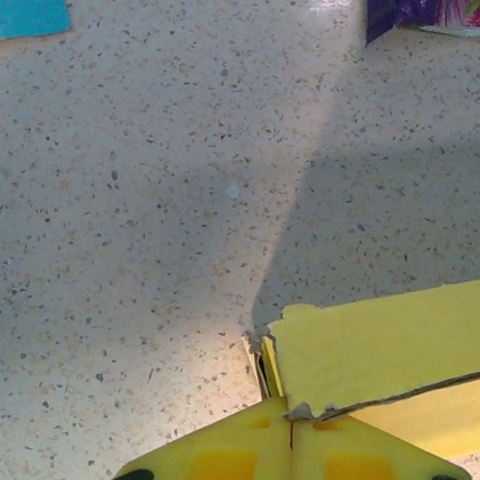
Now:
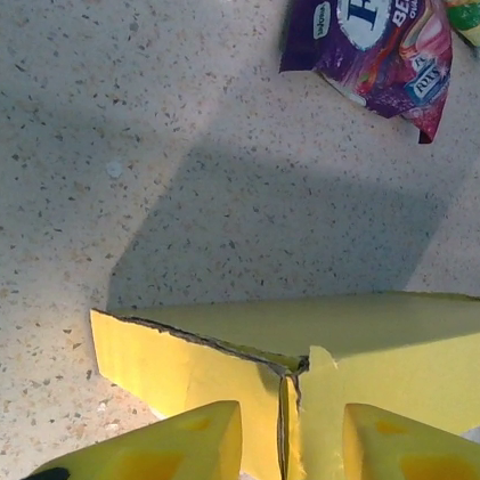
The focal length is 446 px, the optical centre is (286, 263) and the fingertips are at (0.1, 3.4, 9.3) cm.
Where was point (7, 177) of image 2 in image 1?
[156, 222]
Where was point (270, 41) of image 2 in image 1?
[355, 24]
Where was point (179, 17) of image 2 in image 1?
[260, 47]
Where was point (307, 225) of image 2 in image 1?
[448, 185]
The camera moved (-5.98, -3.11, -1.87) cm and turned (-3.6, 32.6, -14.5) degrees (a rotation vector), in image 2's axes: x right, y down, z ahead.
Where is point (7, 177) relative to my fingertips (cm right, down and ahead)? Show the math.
Same point in image 1: (156, 222)
Lens distortion: small
With the camera's turn undone = (156, 222) rotated by (3.6, -32.6, 14.5) degrees = (-195, 80)
Disparity in x = -195 - 7 = -202 px
Pixels from centre = -195 - 286 = -481 px
Depth = (focal length * move right - pixels from centre * move ahead) / disparity = (446 * (-5.98) - (-481) * (-1.87)) / (-202) = (-2667.08 - 899.47) / (-202) = -3566.55 / (-202) = 17.7 cm
Right of the camera ≈ -11.2 cm
Down from the camera ≈ -3.5 cm
From the fingertips = (right, down, depth) - fingertips = (-11.2, -3.5, 17.7) - (0.1, 3.4, 9.3) = (-11.3, -6.9, 8.4) cm
Between the fingers? no
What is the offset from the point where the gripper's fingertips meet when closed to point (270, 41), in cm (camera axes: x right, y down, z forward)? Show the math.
Same point in image 1: (355, 24)
Lens distortion: small
With the camera's turn undone = (355, 24) rotated by (3.6, -32.6, 14.5) degrees = (160, -31)
Disparity in x = 160 - 270 = -110 px
Pixels from centre = 160 - 286 = -126 px
Depth = (focal length * move right - pixels from centre * move ahead) / disparity = (446 * (-5.98) - (-126) * (-1.87)) / (-110) = (-2667.08 - 235.62) / (-110) = -2902.7 / (-110) = 26.4 cm
Right of the camera = (x - centre x) * depth / focal length = (270 - 286) * 26.4 / 446 = -0.9 cm
Down from the camera = (y - centre y) * depth / focal length = (41 - 263) * 26.4 / 446 = -13.1 cm
From the fingertips = (right, down, depth) - fingertips = (-0.9, -13.1, 26.4) - (0.1, 3.4, 9.3) = (-1.0, -16.5, 17.1) cm
Between the fingers? no
